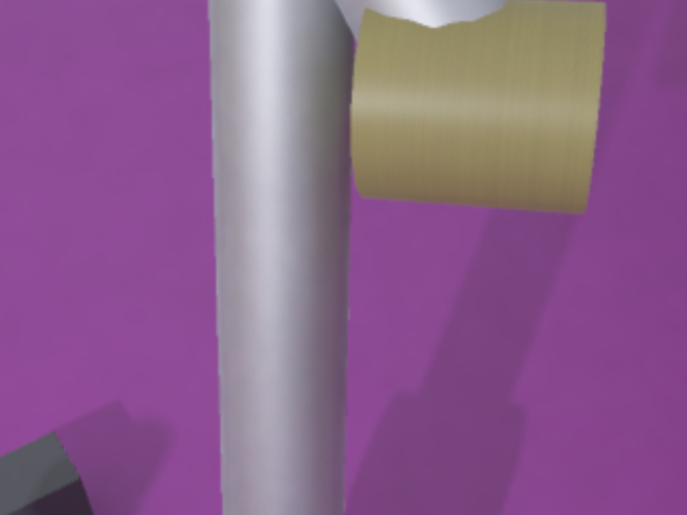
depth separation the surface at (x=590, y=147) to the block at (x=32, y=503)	28.7 cm
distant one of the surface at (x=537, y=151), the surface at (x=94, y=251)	The surface at (x=94, y=251)
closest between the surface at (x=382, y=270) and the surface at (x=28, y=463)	The surface at (x=28, y=463)
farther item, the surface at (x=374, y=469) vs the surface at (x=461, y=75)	The surface at (x=374, y=469)
